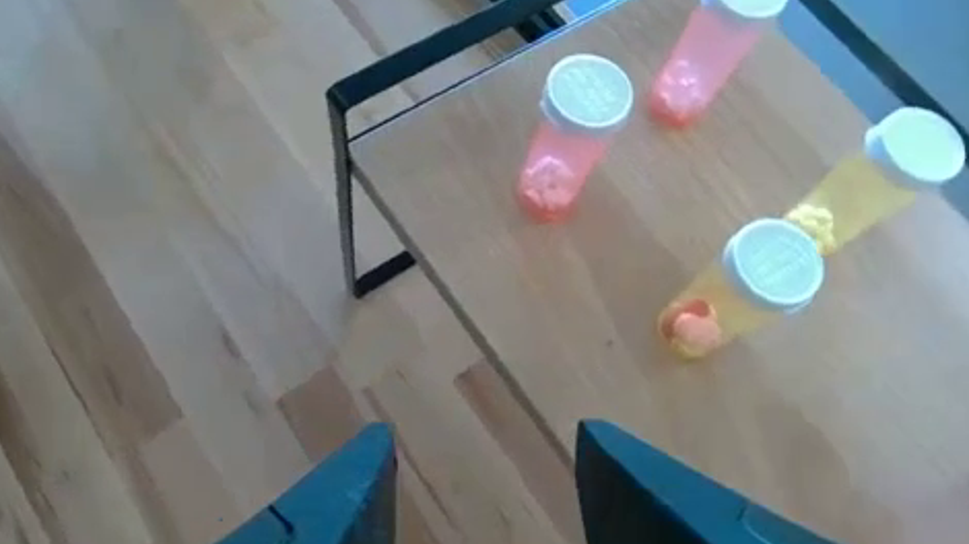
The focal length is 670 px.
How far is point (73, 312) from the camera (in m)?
0.384
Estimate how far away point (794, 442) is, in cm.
23.5
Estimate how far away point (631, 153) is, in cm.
27.2
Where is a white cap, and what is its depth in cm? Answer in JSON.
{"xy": [772, 252], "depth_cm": 18.9}
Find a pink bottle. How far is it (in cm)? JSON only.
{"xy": [588, 97], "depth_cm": 20.3}
